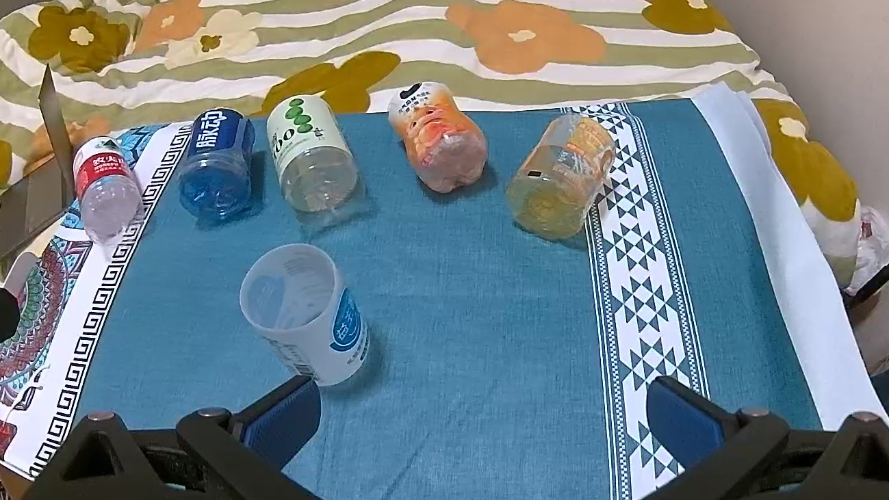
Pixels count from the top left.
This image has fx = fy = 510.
With scissors working up from the picture's bottom, which of the cup or the blue bottle at (215,167) do they reach first?
A. the cup B. the blue bottle
Answer: A. the cup
If the items were listed from top to bottom as they appear in the image, would the blue bottle at (215,167) come before the cup?
A. yes B. no
Answer: A. yes
